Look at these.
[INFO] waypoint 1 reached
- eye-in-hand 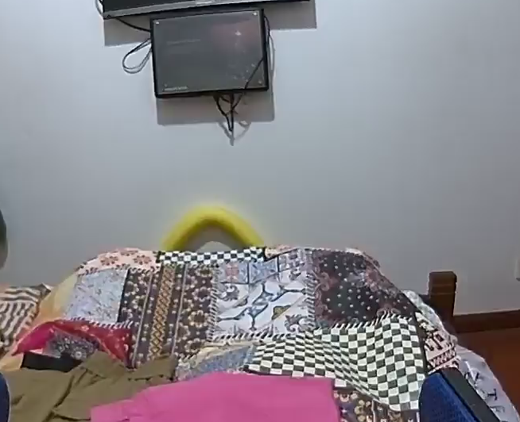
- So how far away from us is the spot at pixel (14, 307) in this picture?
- 116.3 centimetres
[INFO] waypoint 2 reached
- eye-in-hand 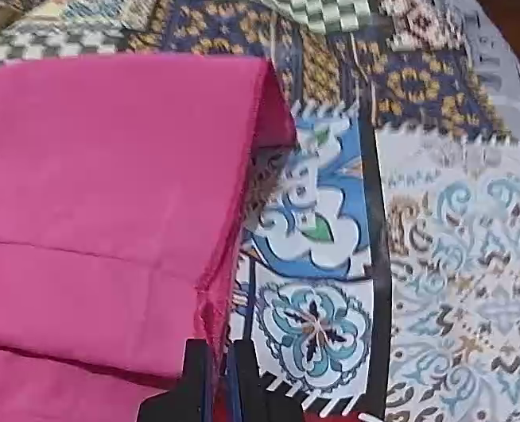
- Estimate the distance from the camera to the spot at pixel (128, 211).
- 20.2 centimetres
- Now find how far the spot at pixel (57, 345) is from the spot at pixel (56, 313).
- 1.3 centimetres
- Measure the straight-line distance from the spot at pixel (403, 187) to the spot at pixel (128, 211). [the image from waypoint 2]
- 14.5 centimetres
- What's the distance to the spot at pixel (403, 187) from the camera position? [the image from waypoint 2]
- 25.9 centimetres
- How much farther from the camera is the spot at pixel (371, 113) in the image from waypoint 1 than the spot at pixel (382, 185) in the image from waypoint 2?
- 146.6 centimetres
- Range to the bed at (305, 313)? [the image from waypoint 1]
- 86.7 centimetres
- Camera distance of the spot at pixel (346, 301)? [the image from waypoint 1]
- 87.4 centimetres
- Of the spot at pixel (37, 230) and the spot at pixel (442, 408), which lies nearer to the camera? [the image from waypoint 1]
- the spot at pixel (442, 408)
